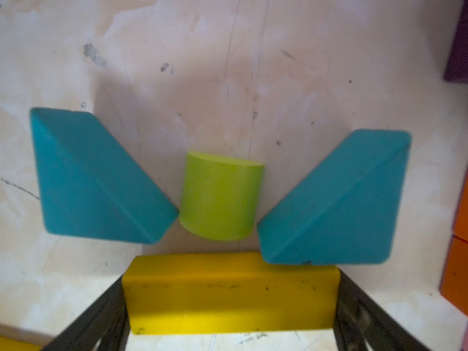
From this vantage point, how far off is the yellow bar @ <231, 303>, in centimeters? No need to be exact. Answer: The estimated depth of the yellow bar @ <231, 303> from the camera is 8 cm.
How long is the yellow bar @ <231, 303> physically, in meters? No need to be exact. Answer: Lengthwise, the yellow bar @ <231, 303> comes in at around 0.09 m.
